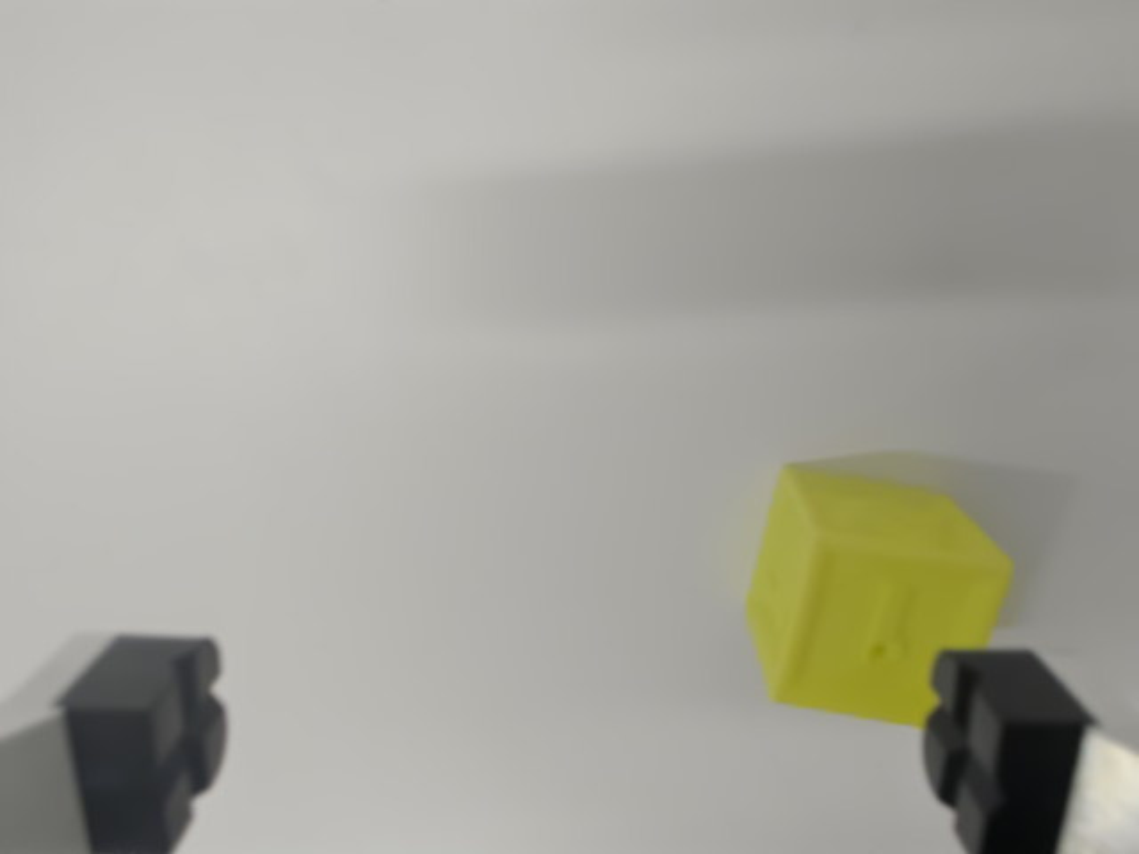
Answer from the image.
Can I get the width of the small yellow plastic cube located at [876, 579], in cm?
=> That'd be about 6.9 cm.
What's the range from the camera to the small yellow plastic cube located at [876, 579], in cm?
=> 24.2 cm or so.
